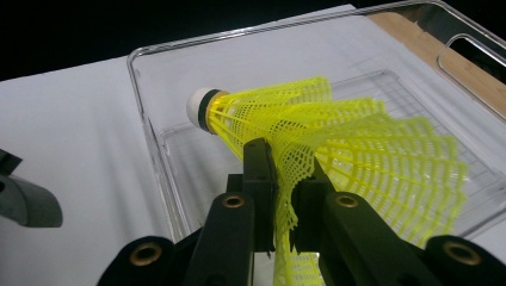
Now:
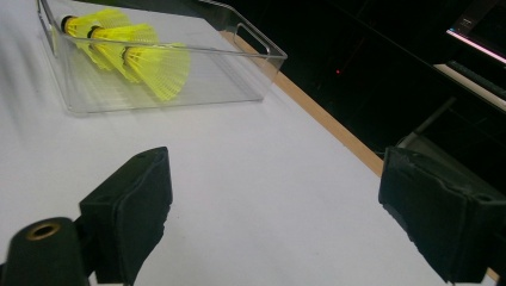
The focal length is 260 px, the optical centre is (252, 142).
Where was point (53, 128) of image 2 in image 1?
out of view
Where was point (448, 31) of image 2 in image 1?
out of view
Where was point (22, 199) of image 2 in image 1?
out of view
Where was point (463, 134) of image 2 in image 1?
out of view
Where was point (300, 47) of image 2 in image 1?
out of view
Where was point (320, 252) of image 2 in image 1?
out of view
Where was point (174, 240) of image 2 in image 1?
out of view
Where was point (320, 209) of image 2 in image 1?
out of view
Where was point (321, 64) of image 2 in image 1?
out of view
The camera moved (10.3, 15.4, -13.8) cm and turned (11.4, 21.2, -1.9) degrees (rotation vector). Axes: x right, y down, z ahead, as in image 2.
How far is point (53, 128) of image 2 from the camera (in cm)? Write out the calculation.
Same point in image 1: out of view, so can't triangulate
Estimated depth: about 22.2 cm
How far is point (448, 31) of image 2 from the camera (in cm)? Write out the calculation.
Same point in image 1: out of view, so can't triangulate
Estimated depth: about 125.7 cm
